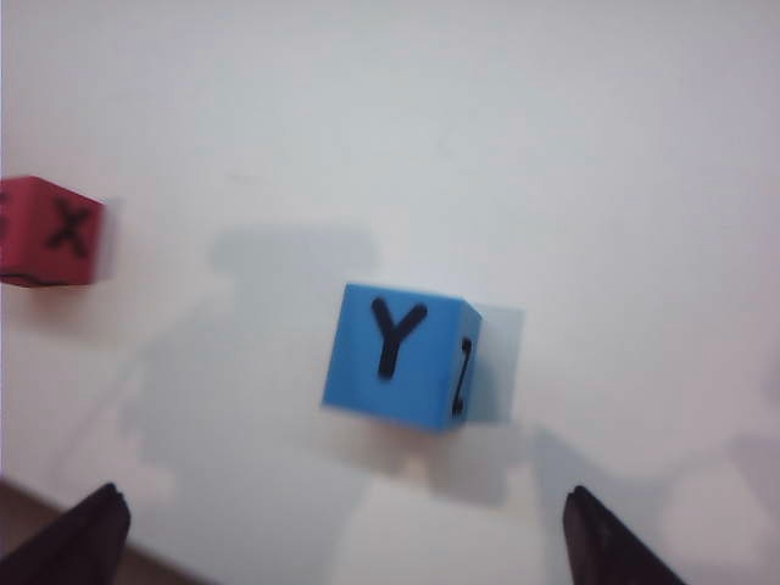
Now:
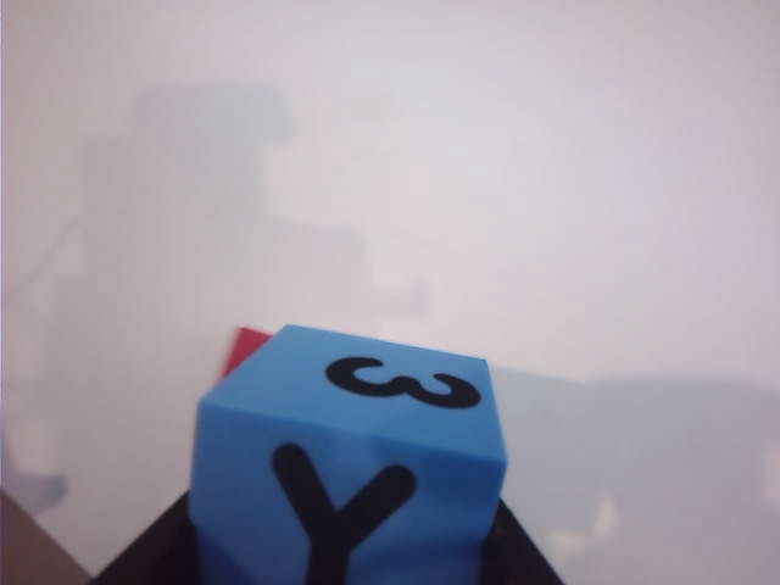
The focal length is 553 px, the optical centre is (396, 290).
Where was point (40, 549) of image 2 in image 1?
out of view
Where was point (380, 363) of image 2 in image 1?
moved
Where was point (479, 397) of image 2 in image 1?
on the gripper
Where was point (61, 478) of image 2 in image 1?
out of view
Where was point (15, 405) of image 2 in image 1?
out of view
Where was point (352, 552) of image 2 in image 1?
moved
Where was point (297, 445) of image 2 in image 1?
moved
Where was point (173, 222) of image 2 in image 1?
out of view
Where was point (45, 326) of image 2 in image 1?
out of view
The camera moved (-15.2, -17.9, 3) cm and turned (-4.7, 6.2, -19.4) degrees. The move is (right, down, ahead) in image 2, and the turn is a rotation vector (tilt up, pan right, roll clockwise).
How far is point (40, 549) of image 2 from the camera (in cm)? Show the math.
Same point in image 1: out of view, so can't triangulate
Depth by eye ≈ 28.5 cm
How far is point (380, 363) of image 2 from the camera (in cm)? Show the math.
Same point in image 1: it moved, so can't triangulate
Depth by eye ≈ 12.2 cm
